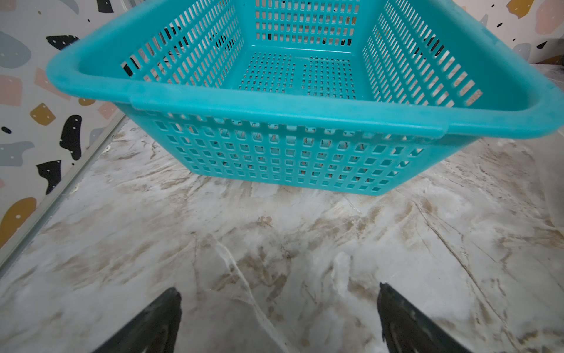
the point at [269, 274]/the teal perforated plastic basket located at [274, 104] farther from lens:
The point at [269, 274].
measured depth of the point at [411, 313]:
7.3 centimeters.
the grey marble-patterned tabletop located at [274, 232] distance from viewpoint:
16.2 centimeters.
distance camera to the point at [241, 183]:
18.8 centimeters.
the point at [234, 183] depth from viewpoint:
18.8 centimeters.
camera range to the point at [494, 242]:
16.1 centimeters.
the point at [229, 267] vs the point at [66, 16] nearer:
The point at [229, 267].
